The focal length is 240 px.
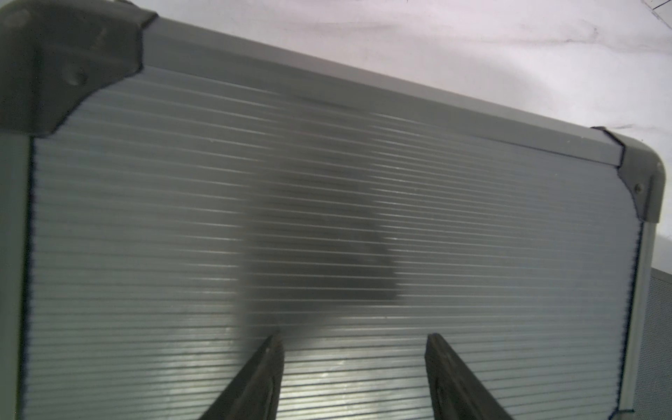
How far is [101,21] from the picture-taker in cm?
8.2

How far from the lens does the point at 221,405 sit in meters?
0.060

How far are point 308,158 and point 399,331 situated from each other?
10.3 cm

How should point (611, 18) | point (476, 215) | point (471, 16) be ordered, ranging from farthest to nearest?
point (611, 18) > point (471, 16) > point (476, 215)

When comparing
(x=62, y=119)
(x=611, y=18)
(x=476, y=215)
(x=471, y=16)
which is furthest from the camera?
(x=611, y=18)

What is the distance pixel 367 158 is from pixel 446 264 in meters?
0.070

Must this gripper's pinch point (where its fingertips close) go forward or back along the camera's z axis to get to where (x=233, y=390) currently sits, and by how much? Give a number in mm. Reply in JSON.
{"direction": "back", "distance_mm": 28}

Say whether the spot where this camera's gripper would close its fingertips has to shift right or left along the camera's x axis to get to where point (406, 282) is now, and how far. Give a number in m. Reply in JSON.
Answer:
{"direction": "right", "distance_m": 0.038}

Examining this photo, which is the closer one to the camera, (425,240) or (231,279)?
(231,279)

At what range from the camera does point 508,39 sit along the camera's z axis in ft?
0.766

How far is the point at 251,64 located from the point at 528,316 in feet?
0.628

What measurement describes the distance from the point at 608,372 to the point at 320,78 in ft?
0.791

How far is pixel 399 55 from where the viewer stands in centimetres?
20.8

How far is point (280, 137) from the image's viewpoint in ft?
0.371

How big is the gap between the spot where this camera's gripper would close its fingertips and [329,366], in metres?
0.042

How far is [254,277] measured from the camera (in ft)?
0.370

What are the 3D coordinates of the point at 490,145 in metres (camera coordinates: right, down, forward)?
(0.086, -0.035, 0.134)

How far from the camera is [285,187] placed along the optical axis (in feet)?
0.376

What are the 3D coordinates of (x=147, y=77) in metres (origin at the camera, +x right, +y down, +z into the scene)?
(-0.077, -0.050, 0.094)

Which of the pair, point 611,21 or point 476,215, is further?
point 611,21

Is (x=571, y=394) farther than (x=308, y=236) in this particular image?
Yes

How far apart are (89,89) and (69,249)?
0.192 ft

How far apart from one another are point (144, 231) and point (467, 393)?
12.8 cm

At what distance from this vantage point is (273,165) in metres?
0.113

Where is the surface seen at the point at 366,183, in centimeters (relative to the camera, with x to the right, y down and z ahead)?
(1.4, -1.3, 12.5)

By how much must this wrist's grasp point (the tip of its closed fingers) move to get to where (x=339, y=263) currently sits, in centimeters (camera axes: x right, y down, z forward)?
(0.0, -2.5, 2.9)

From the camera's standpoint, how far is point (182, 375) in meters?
0.107
